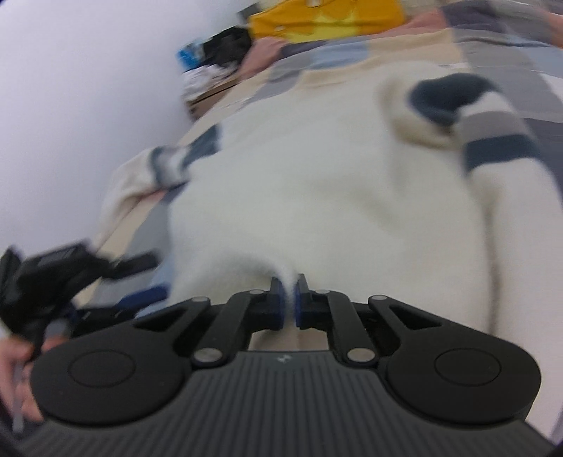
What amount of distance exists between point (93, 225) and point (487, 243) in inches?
50.52

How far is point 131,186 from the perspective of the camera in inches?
21.88

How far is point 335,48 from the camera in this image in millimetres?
631

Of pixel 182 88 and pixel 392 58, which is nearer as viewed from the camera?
pixel 392 58

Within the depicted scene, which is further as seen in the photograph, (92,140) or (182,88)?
(182,88)

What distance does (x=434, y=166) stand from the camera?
0.714ft

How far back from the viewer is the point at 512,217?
128 millimetres

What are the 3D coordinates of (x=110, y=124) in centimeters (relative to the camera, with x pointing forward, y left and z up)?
(93.4, 82.1, 42.6)

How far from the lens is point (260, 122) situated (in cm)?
46.7

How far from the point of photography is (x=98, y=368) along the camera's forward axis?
0.044 metres

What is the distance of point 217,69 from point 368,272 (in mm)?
1260

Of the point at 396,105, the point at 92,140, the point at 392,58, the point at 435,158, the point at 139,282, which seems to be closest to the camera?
the point at 435,158

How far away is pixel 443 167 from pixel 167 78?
1.374 m

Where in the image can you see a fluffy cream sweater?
(317,197)

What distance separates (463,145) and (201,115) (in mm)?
1274

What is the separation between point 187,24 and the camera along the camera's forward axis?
111.3cm

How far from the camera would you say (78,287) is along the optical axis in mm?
168

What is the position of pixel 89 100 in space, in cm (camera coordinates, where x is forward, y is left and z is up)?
(83.0, 90.0, 52.7)
